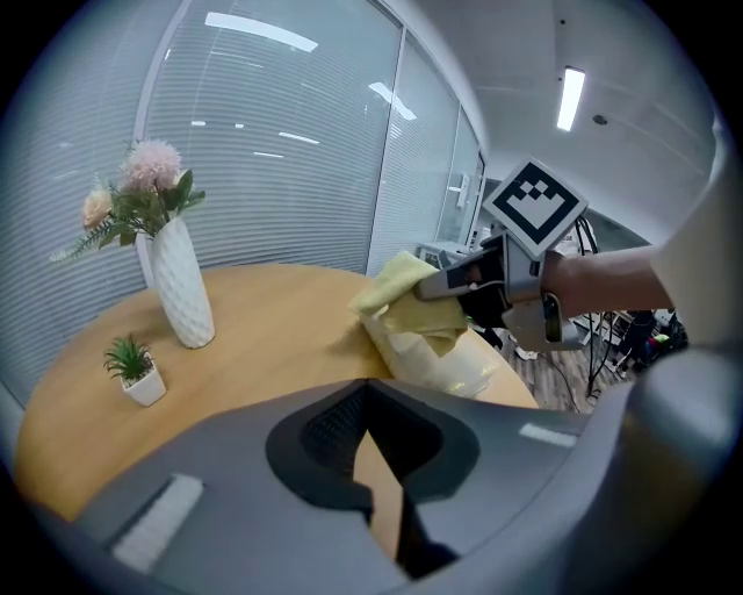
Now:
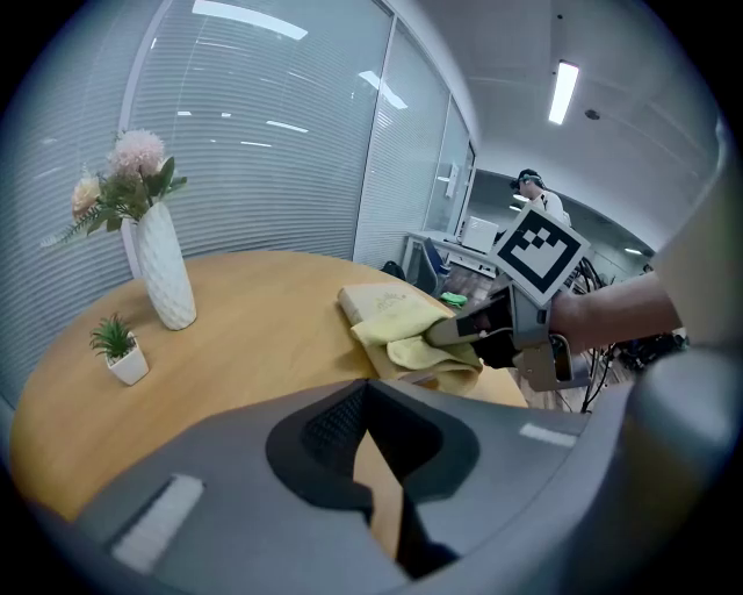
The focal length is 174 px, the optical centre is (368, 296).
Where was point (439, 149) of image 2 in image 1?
[450, 159]
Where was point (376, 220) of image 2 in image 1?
[389, 231]
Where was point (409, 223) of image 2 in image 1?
[421, 234]
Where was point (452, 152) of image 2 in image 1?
[462, 162]
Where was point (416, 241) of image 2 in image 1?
[428, 252]
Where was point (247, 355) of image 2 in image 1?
[267, 378]
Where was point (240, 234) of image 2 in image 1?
[255, 246]
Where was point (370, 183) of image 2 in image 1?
[383, 194]
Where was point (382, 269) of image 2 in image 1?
hidden
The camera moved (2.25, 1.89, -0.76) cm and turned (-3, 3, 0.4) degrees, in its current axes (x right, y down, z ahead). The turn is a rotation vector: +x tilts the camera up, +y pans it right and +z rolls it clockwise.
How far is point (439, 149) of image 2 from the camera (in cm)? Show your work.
Match in image 1: (450, 159)
Lens distortion: too large to triangulate
Depth by eye ≈ 145.8 cm
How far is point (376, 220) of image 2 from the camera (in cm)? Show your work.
Match in image 1: (389, 231)
Lens distortion: small
Corrected for the turn = (389, 231) rotated by (3, -3, -0.4) degrees = (380, 221)
Parallax in x = 380 − 376 = 4 px, too small to triangulate
Depth by eye ≈ 120.2 cm
